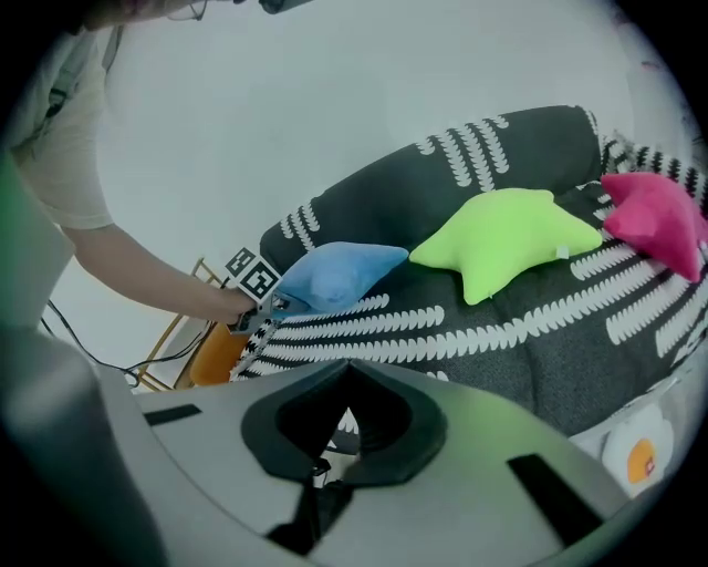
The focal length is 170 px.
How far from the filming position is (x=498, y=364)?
0.192 metres

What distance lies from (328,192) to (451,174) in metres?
0.410

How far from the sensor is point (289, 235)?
66.4cm

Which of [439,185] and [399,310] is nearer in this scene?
[399,310]

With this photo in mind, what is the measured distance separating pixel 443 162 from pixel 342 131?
1.113 feet

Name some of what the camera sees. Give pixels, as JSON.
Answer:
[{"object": "blue pillow", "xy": [333, 277]}, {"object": "green star pillow", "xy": [509, 238]}]

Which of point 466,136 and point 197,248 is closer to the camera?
point 466,136

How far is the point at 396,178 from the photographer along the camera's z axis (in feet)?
1.531

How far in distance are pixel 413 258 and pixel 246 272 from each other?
13.93 inches

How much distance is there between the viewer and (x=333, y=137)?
475 millimetres

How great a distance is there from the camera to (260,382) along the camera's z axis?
0.067m

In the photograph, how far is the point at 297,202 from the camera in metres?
0.641

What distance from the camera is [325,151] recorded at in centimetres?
50.8

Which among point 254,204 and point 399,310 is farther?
point 254,204

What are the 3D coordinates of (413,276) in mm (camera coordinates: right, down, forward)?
(162, -2, 422)

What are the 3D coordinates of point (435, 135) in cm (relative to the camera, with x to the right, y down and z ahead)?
(25.8, -43.4, 39.3)

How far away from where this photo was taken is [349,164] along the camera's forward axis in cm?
52.5

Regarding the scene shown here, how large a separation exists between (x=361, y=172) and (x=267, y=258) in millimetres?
565
